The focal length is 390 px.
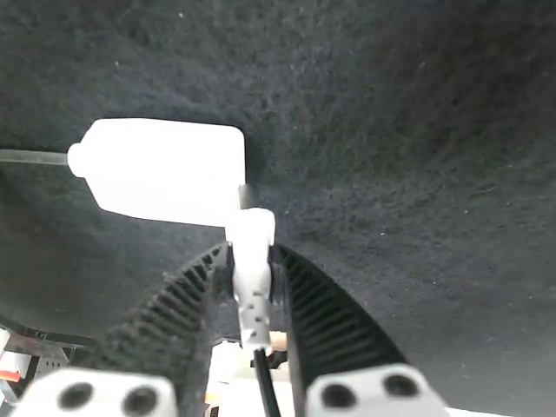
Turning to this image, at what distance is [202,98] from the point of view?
0.12m

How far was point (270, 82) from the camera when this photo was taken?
111 mm

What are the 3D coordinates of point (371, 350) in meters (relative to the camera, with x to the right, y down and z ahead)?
(0.021, 0.032, 0.086)

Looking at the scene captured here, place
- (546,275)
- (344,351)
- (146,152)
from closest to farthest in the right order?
(344,351) → (146,152) → (546,275)

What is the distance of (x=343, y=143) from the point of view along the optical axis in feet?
0.41

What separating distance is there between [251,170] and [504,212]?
0.09 metres

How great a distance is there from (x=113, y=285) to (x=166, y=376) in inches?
5.57

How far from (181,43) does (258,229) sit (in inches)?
2.34

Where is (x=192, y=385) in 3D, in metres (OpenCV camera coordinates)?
(-0.017, 0.038, 0.083)

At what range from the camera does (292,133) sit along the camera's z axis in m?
0.12

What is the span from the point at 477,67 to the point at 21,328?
11.55 inches

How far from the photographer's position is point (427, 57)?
0.336ft

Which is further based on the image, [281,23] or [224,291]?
[224,291]

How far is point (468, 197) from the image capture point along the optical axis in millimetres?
139

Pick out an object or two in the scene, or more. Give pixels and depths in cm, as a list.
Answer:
- white two-prong plug [253,248]: 12.7 cm

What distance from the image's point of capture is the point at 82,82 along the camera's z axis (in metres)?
0.12

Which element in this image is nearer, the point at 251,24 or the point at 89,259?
the point at 251,24

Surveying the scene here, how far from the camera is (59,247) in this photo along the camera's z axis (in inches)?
7.15
